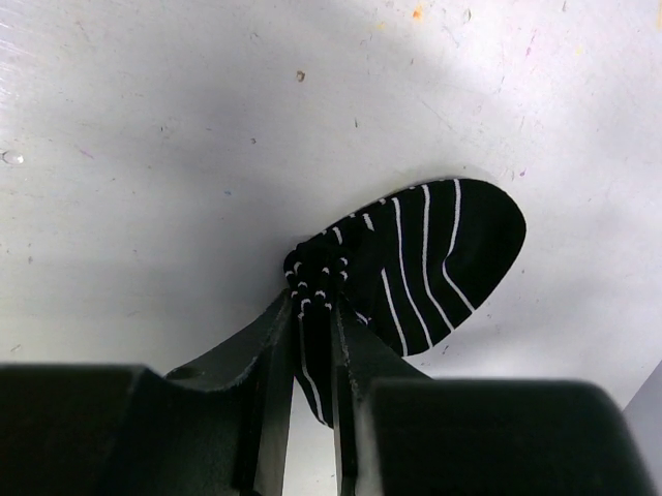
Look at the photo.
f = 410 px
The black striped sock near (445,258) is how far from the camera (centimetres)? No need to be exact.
Roughly 17 centimetres from the viewpoint.

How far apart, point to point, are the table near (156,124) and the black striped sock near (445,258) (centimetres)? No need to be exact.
Approximately 12 centimetres.

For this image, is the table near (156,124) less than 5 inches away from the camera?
yes

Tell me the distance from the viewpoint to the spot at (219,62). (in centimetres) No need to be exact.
About 10 centimetres from the camera.

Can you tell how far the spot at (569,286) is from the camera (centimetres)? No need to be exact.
Around 27 centimetres.

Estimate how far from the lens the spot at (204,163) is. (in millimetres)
It's 115 millimetres away.

